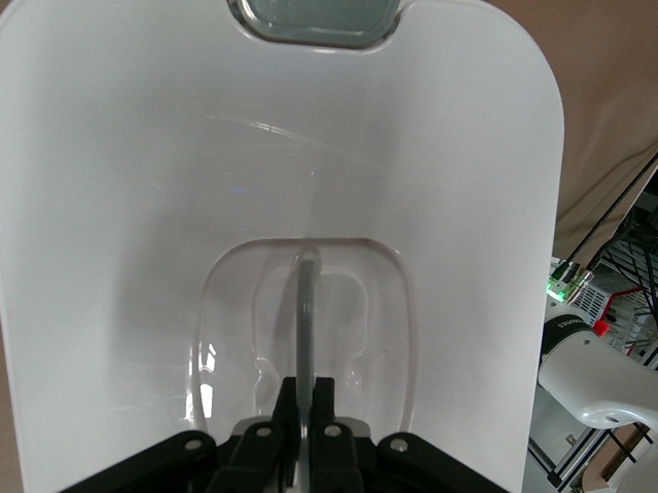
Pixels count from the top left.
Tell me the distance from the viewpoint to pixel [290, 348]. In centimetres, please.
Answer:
19.1
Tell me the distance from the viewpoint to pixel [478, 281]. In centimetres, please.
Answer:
20.5
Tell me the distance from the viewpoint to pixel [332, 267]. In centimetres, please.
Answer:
19.6
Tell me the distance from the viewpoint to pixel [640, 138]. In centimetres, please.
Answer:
65.3
